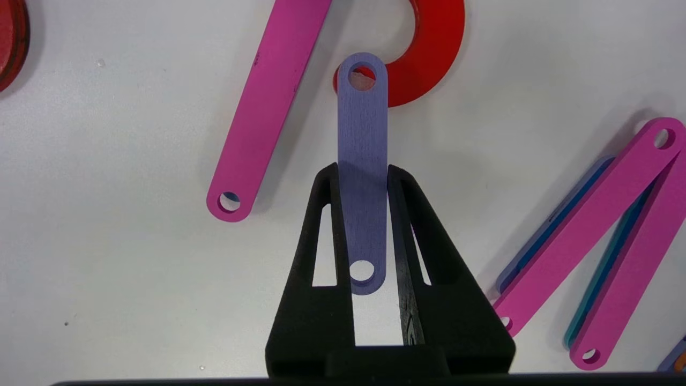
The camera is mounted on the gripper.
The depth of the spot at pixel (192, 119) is 151 mm.
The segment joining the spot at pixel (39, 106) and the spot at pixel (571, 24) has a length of 233 mm.
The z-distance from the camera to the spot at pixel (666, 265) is 185 mm.
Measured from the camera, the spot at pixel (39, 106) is 145 mm away.
